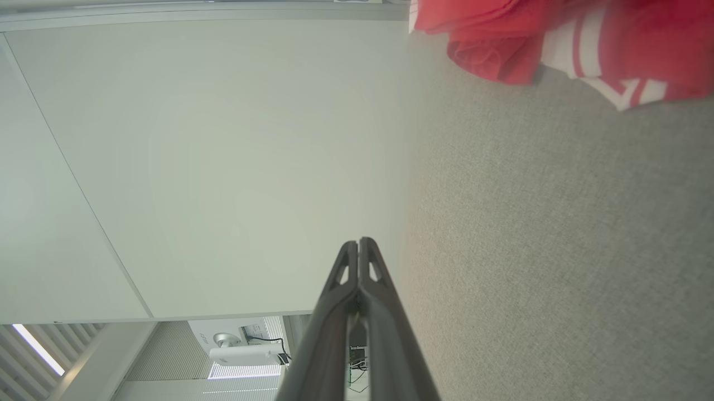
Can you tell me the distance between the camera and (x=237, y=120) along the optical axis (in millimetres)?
733

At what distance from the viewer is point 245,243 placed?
0.931 metres

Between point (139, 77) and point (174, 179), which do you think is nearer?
point (139, 77)

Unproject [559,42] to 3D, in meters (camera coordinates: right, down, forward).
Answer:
(0.104, -0.094, 0.136)

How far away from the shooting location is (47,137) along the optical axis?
0.691 m

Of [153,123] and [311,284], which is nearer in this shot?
[153,123]

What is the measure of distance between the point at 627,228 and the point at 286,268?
38.18 inches

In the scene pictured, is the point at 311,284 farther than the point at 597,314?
Yes

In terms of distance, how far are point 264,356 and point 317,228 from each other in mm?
964

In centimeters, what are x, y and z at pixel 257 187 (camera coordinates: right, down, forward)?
(-29.9, -11.2, 83.4)

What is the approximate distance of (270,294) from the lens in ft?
3.479

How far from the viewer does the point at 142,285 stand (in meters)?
0.979

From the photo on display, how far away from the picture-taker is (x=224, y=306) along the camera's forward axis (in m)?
1.070

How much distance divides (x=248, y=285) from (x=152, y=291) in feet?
1.137

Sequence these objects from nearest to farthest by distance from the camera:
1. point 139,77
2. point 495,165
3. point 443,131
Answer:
point 495,165, point 443,131, point 139,77

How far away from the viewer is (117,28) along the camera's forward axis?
0.604 meters

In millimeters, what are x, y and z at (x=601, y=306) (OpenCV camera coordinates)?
(127, 42, 137)

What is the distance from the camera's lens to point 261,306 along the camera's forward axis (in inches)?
42.81

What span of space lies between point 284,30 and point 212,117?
0.288 m

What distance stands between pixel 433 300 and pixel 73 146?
0.995m

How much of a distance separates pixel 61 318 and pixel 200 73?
107.7cm

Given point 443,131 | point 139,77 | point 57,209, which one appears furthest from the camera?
point 57,209

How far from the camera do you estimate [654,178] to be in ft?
0.362
